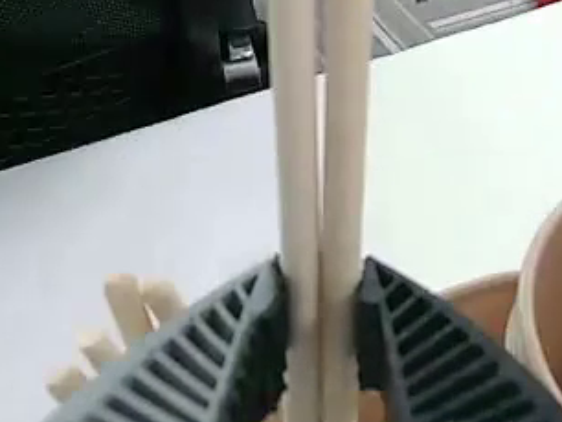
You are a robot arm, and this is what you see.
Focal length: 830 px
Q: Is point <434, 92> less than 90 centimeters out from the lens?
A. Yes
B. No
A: A
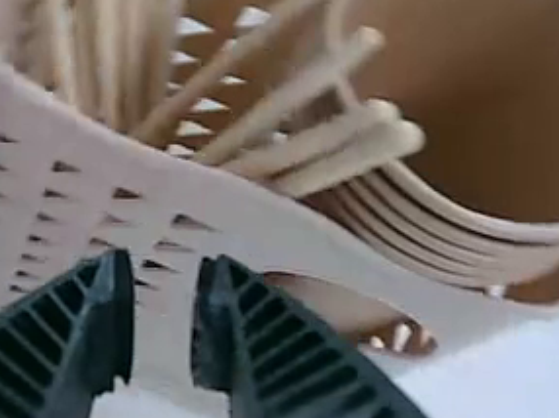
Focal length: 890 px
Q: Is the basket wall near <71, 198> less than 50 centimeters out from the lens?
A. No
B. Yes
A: B
